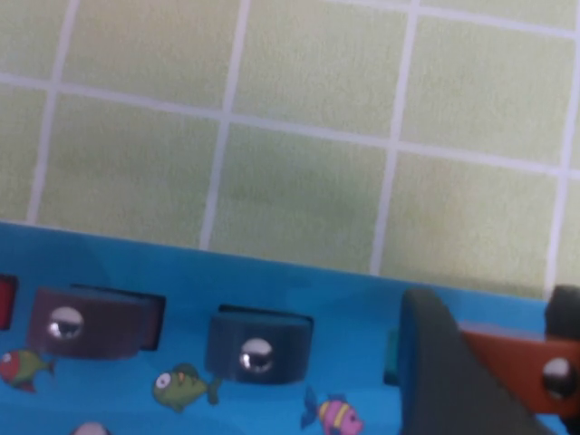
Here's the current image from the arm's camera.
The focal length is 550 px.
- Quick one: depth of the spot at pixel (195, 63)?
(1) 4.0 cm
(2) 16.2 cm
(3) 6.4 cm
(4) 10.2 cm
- 2
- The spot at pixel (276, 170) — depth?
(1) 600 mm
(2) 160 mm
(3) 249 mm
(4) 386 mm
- 2
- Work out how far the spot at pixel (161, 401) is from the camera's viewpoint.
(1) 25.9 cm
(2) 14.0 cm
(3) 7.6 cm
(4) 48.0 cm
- 2
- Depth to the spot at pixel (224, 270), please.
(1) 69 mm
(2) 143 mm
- 2
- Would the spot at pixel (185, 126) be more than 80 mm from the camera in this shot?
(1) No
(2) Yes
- 2
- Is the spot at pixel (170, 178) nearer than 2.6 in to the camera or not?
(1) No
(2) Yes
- 1
